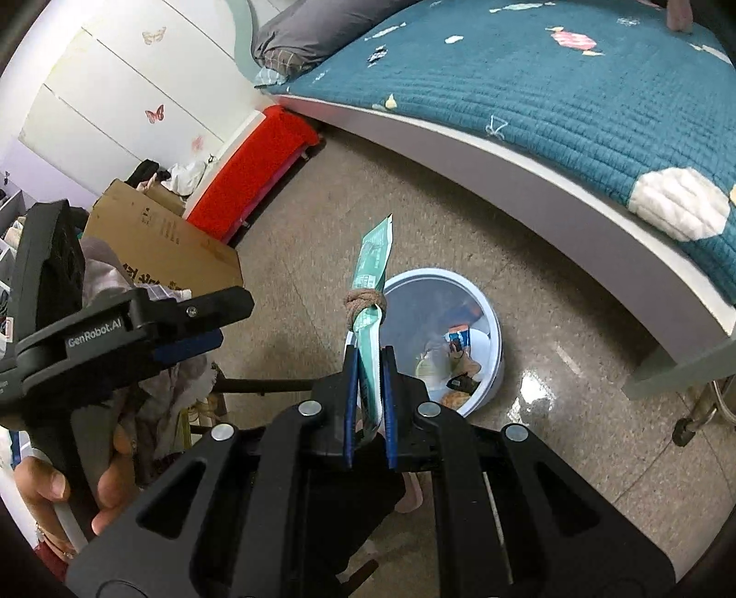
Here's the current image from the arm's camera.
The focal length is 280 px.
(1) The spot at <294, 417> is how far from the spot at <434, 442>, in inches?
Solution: 1.6
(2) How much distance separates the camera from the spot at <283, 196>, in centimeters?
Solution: 141.4
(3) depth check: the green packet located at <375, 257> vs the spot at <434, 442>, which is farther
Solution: green packet located at <375, 257>
